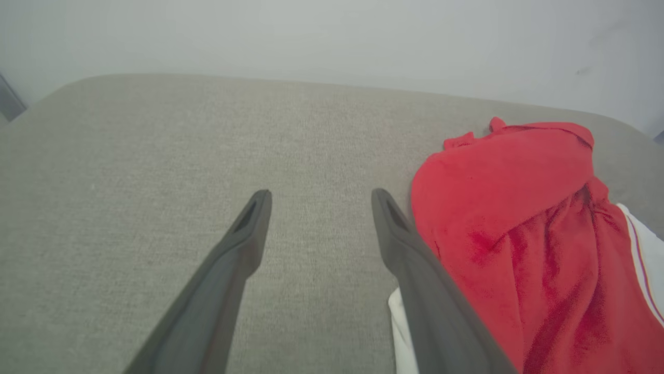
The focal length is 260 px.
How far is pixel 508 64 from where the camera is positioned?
606mm

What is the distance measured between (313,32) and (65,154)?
18.58 inches

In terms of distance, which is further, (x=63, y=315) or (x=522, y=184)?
(x=522, y=184)

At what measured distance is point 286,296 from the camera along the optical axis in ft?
0.623

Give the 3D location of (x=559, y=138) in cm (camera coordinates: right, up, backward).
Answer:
(26.0, 4.7, -27.4)

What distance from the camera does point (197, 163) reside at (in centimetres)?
26.6

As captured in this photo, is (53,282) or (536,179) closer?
(53,282)

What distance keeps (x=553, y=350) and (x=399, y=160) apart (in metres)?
0.207

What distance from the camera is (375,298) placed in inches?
7.73

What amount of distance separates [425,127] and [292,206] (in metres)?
0.228

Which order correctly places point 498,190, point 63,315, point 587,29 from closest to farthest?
1. point 63,315
2. point 498,190
3. point 587,29

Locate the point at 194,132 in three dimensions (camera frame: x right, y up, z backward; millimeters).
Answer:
(-160, 57, -299)

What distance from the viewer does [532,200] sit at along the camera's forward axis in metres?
0.237

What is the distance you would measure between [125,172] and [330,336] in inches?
9.81

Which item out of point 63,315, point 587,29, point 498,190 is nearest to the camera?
point 63,315

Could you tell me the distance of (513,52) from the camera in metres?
0.587

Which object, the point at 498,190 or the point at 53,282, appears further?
the point at 498,190

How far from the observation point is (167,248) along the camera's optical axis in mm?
203

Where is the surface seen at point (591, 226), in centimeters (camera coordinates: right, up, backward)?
(25.3, -4.4, -23.0)

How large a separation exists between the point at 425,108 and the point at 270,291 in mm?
350

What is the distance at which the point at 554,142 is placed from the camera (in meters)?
0.272

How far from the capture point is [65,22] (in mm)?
489

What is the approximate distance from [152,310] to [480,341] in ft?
0.682
